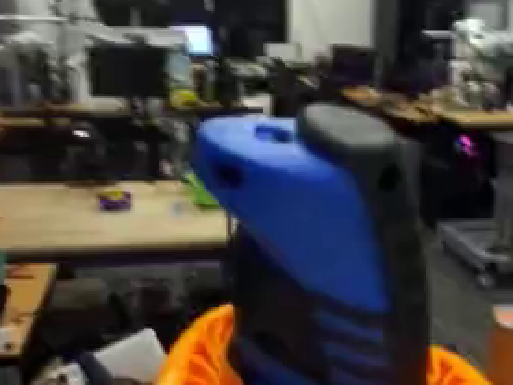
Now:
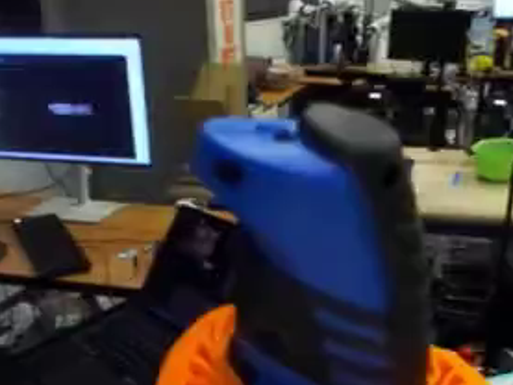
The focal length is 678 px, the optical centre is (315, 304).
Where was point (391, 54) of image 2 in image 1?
[94, 92]
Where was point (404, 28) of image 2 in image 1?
[102, 66]
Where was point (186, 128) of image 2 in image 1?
out of view
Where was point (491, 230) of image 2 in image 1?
[216, 252]
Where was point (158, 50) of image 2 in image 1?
out of view
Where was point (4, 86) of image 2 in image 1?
out of view
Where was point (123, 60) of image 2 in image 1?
out of view
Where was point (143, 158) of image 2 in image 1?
out of view
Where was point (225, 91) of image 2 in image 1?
out of view
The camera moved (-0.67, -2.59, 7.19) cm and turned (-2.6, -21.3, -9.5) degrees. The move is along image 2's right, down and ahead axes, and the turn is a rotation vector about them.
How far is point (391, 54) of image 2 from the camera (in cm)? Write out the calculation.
Same point in image 1: (94, 92)
Lens distortion: small
Corrected for the turn = (94, 92) rotated by (2.6, 21.3, 9.5) degrees = (390, 54)
Shift in x = 390 - 391 = -1 px, too small to triangulate
Depth: about 518.8 cm
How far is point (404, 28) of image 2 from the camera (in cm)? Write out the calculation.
Same point in image 1: (102, 66)
Lens distortion: small
Corrected for the turn = (102, 66) rotated by (2.6, 21.3, 9.5) degrees = (402, 29)
Shift in x = 402 - 404 = -2 px, too small to triangulate
Depth: about 508.9 cm
